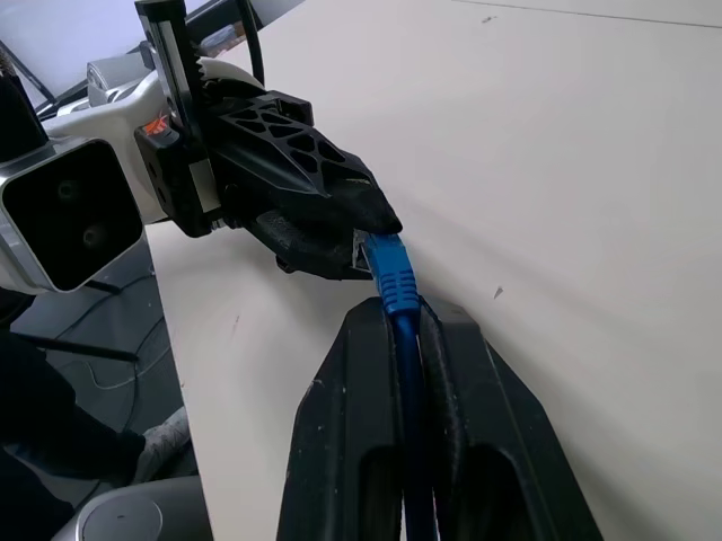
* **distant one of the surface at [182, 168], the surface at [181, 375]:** surface at [181, 375]
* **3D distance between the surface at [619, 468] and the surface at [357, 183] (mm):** 124
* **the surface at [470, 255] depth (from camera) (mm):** 220
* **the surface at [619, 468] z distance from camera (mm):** 142
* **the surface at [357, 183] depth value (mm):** 117
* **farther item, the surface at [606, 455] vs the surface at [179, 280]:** surface at [179, 280]
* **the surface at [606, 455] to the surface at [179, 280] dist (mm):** 272
